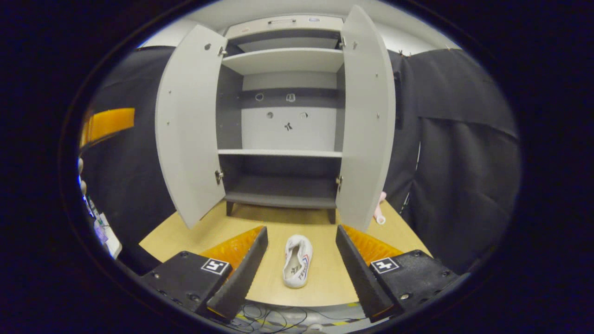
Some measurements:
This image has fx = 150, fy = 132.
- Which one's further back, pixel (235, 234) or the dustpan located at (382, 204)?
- Not in this picture.
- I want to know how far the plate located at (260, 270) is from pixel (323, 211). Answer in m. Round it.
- Plate not visible.
- What's the camera's distance to pixel (276, 126) in m? Round it.
- 0.74 m.
- Give the pixel coordinates of the cabinet.
- (282, 130)
